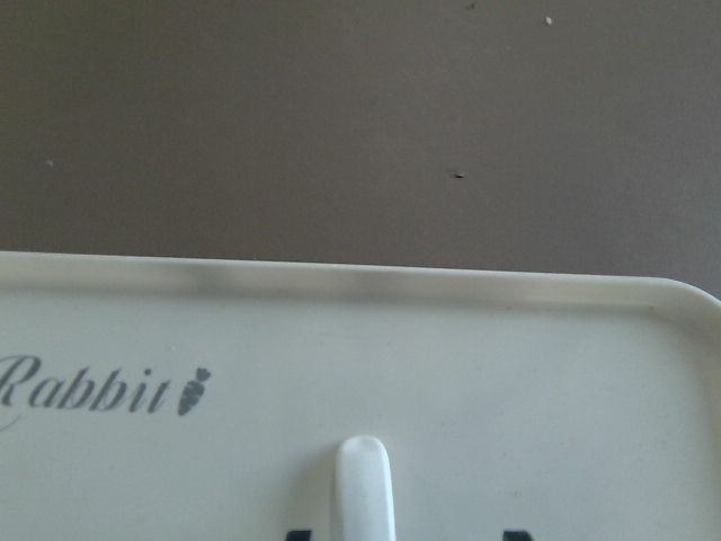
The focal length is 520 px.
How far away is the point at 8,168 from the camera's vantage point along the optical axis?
21.8 cm

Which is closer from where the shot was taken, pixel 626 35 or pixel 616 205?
pixel 616 205

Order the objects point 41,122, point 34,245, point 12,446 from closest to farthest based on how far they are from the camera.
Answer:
point 12,446, point 34,245, point 41,122

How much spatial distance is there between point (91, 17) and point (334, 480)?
0.238 m

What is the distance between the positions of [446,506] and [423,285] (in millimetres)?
74

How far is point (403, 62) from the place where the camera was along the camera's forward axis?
238 millimetres

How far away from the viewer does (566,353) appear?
7.37 inches

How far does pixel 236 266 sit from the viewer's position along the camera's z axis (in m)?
0.189

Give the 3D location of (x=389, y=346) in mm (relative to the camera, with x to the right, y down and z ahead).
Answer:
(10, 28, 188)

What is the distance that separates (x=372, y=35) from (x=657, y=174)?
140 millimetres

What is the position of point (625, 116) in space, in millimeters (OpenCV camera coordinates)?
(115, -66, 227)

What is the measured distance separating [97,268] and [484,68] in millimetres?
184

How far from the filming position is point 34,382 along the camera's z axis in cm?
18.4

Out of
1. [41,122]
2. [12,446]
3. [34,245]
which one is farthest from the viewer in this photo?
[41,122]

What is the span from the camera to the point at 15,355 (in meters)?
0.187

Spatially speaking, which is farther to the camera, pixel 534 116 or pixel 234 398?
pixel 534 116

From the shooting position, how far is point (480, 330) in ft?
0.624

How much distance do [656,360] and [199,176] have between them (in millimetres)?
189

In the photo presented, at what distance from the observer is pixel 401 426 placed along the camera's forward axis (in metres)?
0.178

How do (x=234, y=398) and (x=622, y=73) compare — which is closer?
(x=234, y=398)

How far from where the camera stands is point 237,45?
242 millimetres

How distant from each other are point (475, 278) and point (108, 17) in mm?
213

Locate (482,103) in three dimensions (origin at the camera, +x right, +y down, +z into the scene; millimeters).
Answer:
(53, -73, 230)
